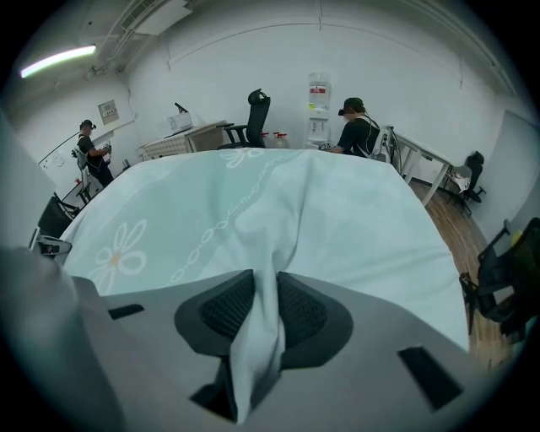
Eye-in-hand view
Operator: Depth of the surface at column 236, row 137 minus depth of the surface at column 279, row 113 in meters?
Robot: 0.29 metres
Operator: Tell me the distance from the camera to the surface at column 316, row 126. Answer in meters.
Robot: 1.43 metres
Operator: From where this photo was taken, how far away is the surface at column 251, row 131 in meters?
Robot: 1.28 metres
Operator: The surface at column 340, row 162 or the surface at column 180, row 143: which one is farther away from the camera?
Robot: the surface at column 180, row 143
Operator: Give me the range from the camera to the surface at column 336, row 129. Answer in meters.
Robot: 1.50 metres
